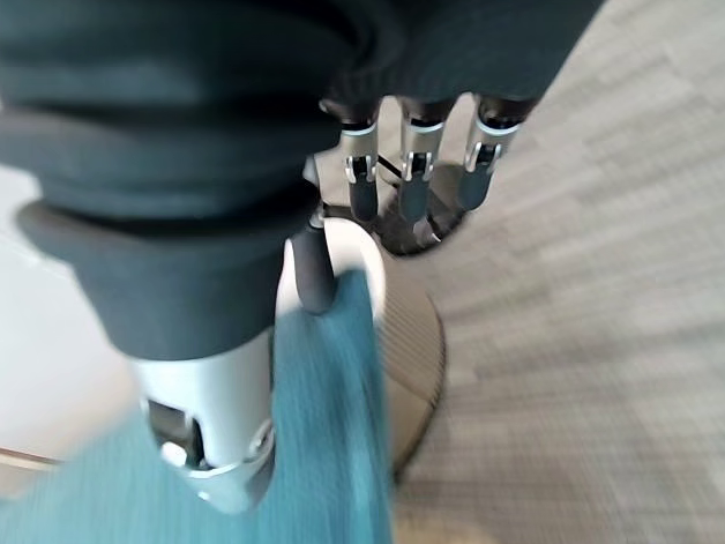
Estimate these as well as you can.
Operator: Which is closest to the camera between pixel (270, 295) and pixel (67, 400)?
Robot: Going with pixel (270, 295).
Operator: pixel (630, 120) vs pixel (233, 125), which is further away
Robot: Pixel (630, 120), it's more distant.
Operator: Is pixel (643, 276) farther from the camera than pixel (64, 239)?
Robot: yes
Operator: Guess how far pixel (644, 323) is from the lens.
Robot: It's 0.655 m away.
